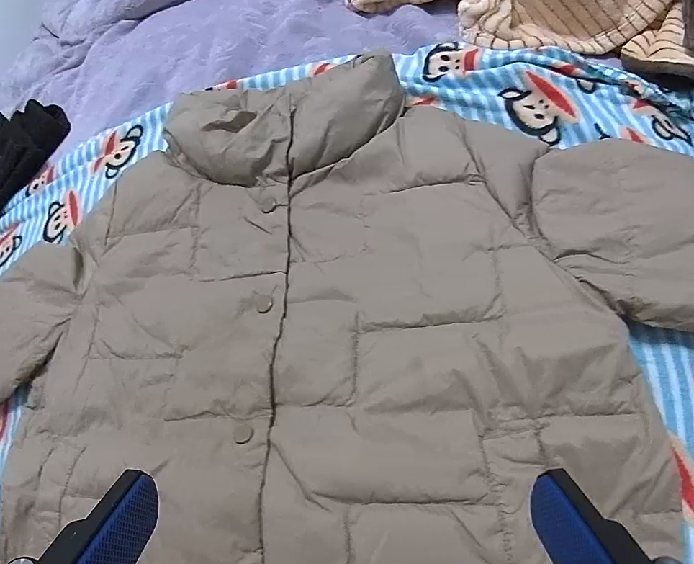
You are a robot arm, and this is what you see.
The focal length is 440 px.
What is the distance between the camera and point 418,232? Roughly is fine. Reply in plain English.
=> It's roughly 33 cm from the lens.
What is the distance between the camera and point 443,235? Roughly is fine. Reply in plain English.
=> It's roughly 32 cm from the lens.
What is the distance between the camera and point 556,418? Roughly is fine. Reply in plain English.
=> It's roughly 24 cm from the lens.
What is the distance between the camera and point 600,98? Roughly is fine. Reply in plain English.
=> It's roughly 37 cm from the lens.
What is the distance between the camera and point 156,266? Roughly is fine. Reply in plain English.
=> It's roughly 37 cm from the lens.
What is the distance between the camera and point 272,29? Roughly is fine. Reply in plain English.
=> It's roughly 57 cm from the lens.
